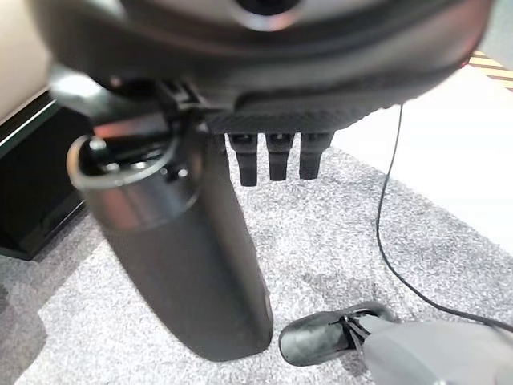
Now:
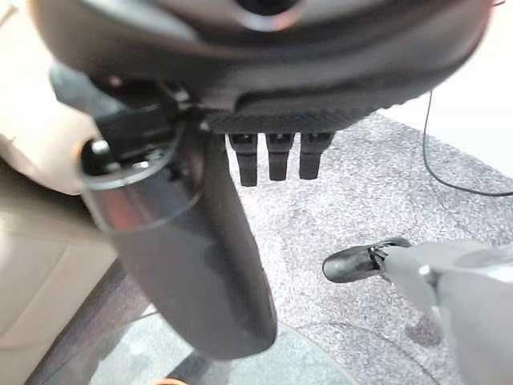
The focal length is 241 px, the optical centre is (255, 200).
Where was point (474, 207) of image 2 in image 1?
[453, 268]
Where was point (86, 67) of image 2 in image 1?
on the gripper
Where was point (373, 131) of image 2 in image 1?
[342, 171]
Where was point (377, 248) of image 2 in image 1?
[352, 317]
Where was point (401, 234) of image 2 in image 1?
[377, 298]
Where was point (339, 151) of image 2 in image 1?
[304, 189]
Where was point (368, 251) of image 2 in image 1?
[340, 321]
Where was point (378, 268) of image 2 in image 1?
[354, 347]
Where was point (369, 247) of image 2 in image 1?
[341, 315]
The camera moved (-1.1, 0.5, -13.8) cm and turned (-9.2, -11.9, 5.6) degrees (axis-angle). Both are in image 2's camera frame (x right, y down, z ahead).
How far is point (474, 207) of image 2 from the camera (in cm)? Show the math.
Same point in image 1: (453, 268)
Lens distortion: small
With the camera's turn undone = (453, 268) rotated by (9.2, 11.9, -5.6) degrees = (553, 212)
Parallax in x = 553 - 474 = 79 px
Pixels from centre = 553 - 255 = 298 px
Depth = (focal length * move right - pixels from centre * move ahead) / parallax = (241 * (-1.1) - 298 * (-13.8)) / 79 = (-265.1 - (-4112.4)) / 79 = 3847.3 / 79 = 48.7 cm
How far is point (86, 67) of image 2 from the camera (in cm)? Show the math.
Same point in image 1: it moves with the camera, so can't triangulate
Estimated depth ~ 5.1 cm
